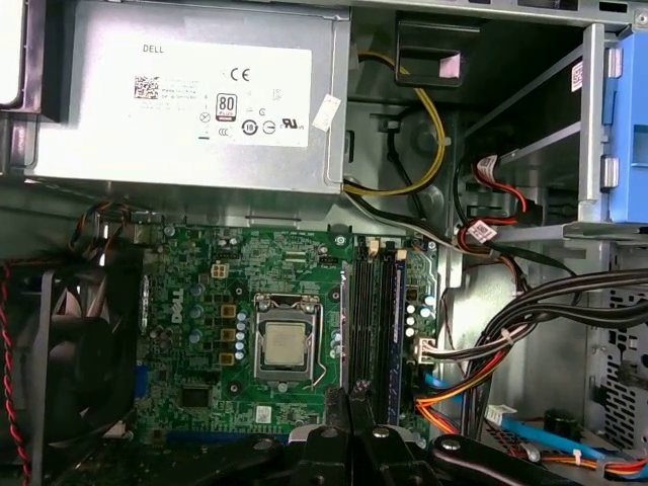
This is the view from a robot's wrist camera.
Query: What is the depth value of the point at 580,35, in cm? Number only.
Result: 18.4
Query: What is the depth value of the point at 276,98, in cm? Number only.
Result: 17.2
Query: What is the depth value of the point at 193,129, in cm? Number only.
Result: 17.0
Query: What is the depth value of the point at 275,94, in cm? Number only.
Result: 17.2
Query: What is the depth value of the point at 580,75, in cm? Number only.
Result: 18.6
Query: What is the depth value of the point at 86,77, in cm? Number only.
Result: 16.8
